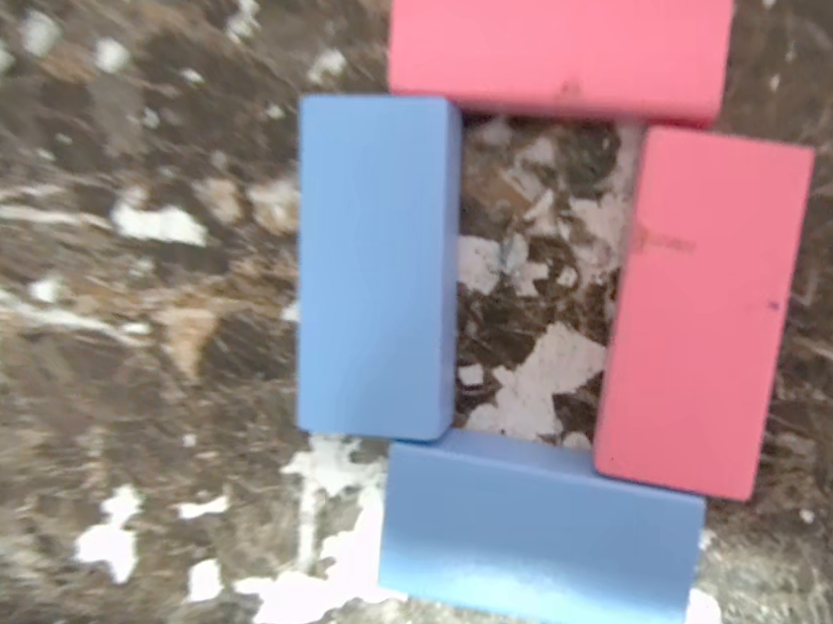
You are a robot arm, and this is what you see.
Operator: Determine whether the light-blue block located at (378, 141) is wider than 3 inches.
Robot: No
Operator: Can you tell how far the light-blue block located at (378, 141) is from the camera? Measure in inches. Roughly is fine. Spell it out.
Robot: Five inches
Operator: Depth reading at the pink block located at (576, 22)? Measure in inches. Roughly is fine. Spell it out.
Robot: Five inches
